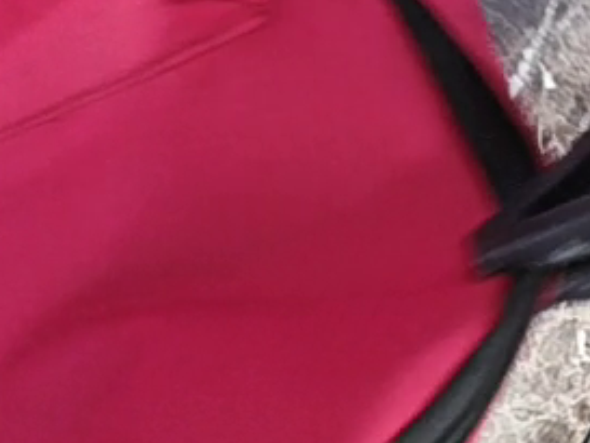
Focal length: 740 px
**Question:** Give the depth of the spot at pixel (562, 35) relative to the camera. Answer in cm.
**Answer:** 34.0

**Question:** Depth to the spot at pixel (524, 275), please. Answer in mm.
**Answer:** 160

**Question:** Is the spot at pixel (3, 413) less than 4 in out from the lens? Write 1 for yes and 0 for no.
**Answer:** 0

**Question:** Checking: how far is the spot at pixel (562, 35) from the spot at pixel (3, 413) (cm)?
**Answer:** 29.7

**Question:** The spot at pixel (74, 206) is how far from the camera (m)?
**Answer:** 0.222

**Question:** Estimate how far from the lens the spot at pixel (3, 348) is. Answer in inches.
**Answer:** 8.1

